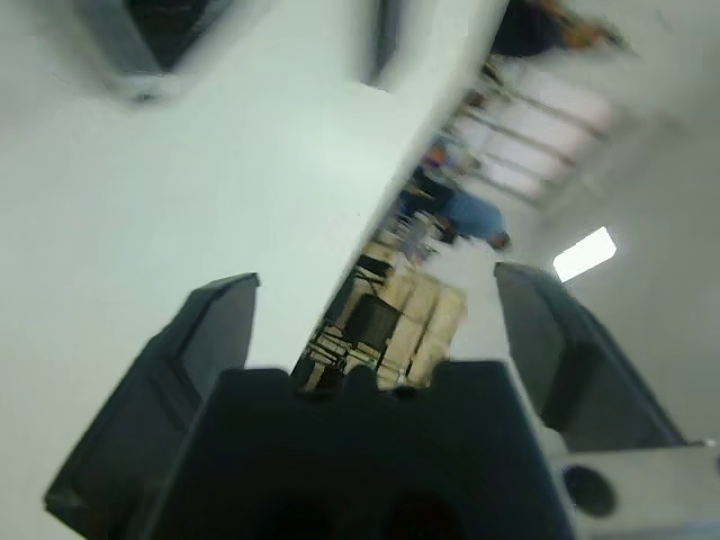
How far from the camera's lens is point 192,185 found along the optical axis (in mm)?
191

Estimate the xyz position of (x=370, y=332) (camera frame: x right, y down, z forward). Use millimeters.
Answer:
(-6, 362, 2767)

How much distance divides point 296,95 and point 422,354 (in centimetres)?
311.6

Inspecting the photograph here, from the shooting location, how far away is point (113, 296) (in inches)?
6.83

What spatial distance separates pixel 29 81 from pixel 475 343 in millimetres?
3793

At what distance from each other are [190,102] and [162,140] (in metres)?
0.024

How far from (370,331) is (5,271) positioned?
267.5 cm

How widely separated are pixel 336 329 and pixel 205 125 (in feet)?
8.393

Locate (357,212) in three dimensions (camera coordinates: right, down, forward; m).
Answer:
(-0.024, -0.129, 0.562)

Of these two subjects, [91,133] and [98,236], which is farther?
[98,236]

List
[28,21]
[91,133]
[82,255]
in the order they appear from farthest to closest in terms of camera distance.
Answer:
[82,255], [91,133], [28,21]

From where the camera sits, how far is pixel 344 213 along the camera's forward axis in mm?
498

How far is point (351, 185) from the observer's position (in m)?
0.464

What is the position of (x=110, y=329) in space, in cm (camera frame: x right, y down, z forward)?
(-14.2, 2.2, 18.1)

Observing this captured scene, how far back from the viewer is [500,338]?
3718 millimetres

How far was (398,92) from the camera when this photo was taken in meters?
0.456

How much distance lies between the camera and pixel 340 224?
50.4 centimetres

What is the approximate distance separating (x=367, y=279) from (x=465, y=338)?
1.463 meters

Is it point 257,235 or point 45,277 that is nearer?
point 45,277

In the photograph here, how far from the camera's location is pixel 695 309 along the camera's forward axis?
2703 millimetres

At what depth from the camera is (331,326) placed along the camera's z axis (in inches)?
106.22

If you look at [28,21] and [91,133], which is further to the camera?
[91,133]

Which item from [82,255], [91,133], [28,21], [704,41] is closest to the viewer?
[28,21]
